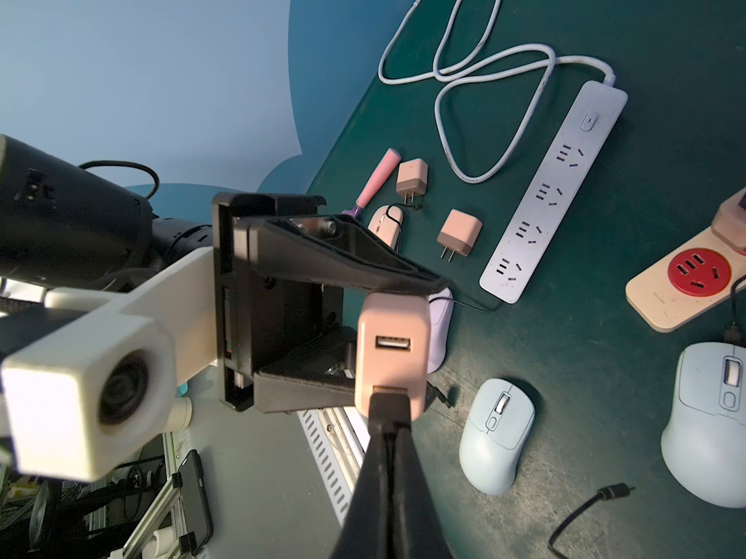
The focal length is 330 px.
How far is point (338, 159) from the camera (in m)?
0.651
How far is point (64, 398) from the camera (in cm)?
7.1
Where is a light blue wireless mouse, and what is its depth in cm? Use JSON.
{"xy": [728, 421], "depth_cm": 22.9}
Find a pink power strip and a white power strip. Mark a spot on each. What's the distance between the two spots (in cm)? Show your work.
Pink power strip: at (703, 266), depth ≈ 26.3 cm
White power strip: at (558, 191), depth ≈ 34.0 cm
Offset across the image ≈ 10.7 cm
Depth offset = 34.0 - 26.3 = 7.7 cm
Total distance = sqrt(offset across the image^2 + depth offset^2) = sqrt(10.7^2 + 7.7^2) = 13.2 cm
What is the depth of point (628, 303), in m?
0.310
